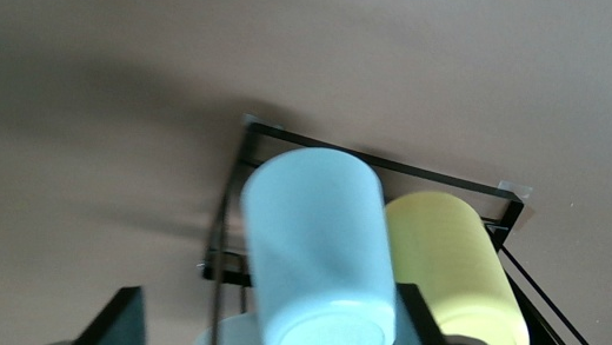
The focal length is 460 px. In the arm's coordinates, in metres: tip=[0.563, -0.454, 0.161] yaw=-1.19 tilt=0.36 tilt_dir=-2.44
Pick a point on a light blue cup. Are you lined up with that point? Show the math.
Light blue cup: pixel (314, 261)
Where the gripper would land: (262, 197)
Gap right in the image ~ 0.019 m
Gap up in the image ~ -0.008 m
Image right, in the arm's axes = (cos(yaw), sin(yaw)) = (cos(-1.19), sin(-1.19)) = (0.372, -0.928)
Image up, in the arm's axes = (-sin(yaw), cos(yaw)) = (0.928, 0.372)
Move = gap right * image right + gap up * image up = 0.019 * (0.372, -0.928) + (-0.008) * (0.928, 0.372) = (0.000, -0.021) m
New position = tip + move = (0.563, -0.454) + (0.000, -0.021) = (0.563, -0.475) m
Length of the move = sqrt(0.000**2 + (-0.021)**2) = 0.021 m
Lined up (within 0.02 m)? 0.021 >= 0.02, so no
